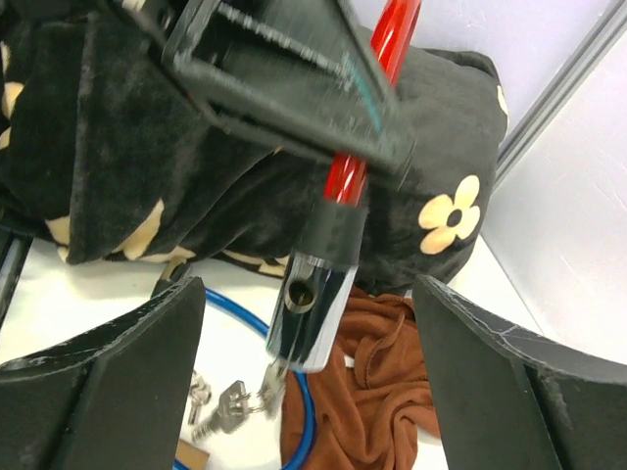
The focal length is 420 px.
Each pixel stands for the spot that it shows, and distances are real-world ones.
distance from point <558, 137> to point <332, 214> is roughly 28 inches
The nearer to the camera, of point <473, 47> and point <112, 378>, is point <112, 378>.
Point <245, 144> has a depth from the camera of 16 inches.
